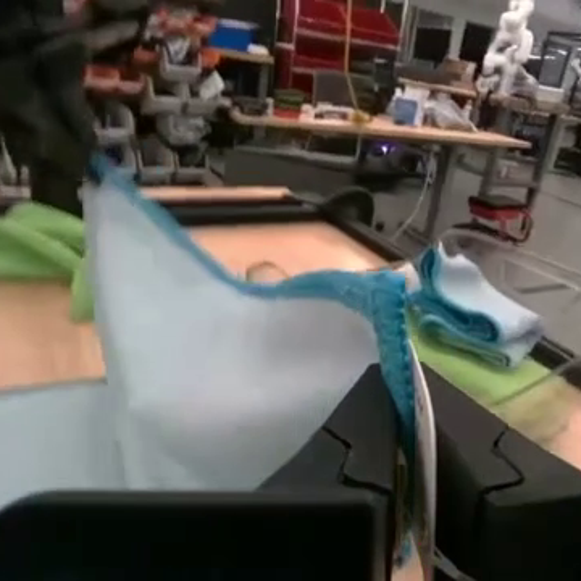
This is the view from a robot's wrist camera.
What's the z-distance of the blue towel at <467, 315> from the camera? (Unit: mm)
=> about 381 mm
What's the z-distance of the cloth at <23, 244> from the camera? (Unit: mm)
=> about 488 mm
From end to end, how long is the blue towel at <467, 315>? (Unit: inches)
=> about 4.0 in
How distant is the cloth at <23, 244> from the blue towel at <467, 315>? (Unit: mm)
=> about 411 mm
